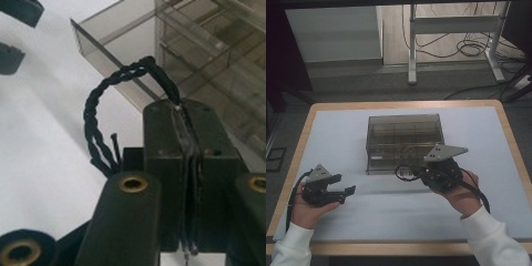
[INFO] further back: the drawer near (225,88) or point (13,111): Point (13,111)
[INFO] point (47,197) range from camera: 25.8 centimeters
[INFO] relative depth point (90,81) wrt point (18,223): 7.0 centimeters
[INFO] distance camera to point (47,186): 26.3 centimeters
[INFO] distance from point (47,197) to the drawer near (225,88): 15.1 centimeters
